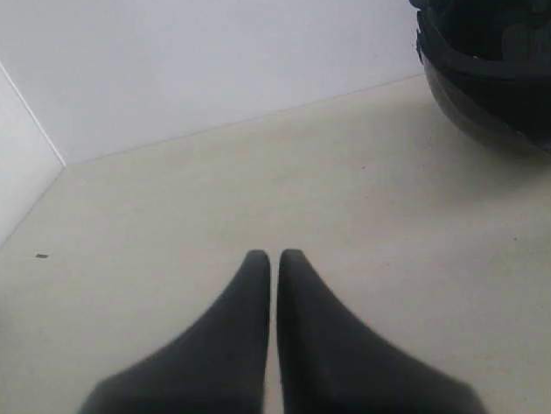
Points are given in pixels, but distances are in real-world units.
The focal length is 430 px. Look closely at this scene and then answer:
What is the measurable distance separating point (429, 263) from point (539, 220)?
9.8 centimetres

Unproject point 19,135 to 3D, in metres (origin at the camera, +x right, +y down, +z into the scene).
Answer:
(-0.399, -0.112, 0.675)

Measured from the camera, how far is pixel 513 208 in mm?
378

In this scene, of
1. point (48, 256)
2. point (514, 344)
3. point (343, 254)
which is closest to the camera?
point (514, 344)

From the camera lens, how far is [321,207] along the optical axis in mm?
461

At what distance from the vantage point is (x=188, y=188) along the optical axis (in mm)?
584

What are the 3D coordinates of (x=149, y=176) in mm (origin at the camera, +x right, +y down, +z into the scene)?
(-190, -47, 651)

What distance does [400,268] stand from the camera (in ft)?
1.189

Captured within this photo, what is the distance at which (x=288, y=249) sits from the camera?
42.2cm

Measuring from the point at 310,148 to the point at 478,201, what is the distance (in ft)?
0.771

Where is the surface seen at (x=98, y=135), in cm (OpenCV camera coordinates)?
(-30.1, -12.2, 73.3)

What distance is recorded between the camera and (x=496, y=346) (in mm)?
286

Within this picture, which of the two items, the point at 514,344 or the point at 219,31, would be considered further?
the point at 219,31

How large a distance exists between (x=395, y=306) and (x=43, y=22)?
0.594m

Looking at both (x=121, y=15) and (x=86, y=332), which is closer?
(x=86, y=332)

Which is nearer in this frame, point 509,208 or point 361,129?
point 509,208

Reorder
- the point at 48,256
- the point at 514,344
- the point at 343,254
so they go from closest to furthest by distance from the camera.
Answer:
1. the point at 514,344
2. the point at 343,254
3. the point at 48,256

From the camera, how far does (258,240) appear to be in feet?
1.475

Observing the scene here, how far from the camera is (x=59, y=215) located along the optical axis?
63.9 centimetres

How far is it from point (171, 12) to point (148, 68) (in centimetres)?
9.8

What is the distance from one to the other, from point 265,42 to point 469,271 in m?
0.448

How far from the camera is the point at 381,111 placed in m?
0.596

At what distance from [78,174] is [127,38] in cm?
25.7
